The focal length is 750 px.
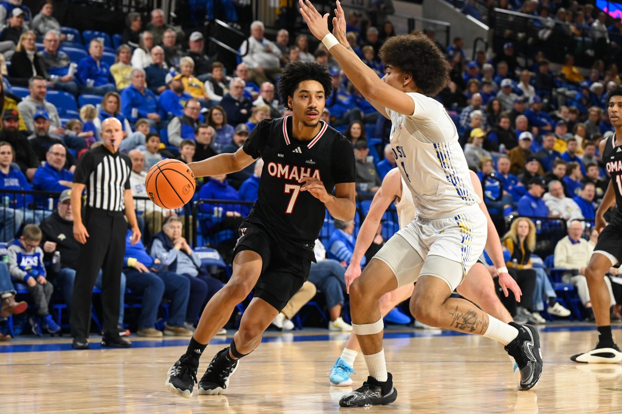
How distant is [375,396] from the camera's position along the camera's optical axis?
4.18m

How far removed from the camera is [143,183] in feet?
31.2

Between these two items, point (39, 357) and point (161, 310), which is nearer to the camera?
point (39, 357)

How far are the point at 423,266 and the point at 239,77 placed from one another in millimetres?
9613

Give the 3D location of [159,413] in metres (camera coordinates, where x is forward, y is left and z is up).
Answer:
(3.69, 0.74, -1.01)

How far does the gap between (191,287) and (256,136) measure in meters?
4.75

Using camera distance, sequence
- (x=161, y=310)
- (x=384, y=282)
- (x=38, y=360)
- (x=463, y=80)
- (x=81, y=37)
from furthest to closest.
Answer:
1. (x=463, y=80)
2. (x=81, y=37)
3. (x=161, y=310)
4. (x=38, y=360)
5. (x=384, y=282)

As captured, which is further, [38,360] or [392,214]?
[392,214]

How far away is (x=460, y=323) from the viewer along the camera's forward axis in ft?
13.6

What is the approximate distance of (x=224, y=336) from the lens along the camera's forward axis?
8898mm

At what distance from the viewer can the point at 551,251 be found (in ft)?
41.1

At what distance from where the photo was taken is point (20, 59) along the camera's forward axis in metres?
11.1

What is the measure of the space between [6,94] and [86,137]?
3.81 ft

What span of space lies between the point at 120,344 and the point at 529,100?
46.4ft

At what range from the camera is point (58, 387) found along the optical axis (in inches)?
182

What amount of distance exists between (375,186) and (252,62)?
4.22 meters

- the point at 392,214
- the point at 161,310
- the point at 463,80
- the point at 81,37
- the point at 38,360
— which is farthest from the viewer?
the point at 463,80

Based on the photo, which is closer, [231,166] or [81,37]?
[231,166]

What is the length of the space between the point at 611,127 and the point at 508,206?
26.5 ft

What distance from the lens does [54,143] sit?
9.62 m

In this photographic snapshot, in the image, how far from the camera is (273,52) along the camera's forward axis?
14.8m

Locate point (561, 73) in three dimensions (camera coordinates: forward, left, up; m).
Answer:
(22.08, -7.33, 3.92)

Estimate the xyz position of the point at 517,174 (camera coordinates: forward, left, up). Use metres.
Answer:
(14.78, -4.05, 0.63)
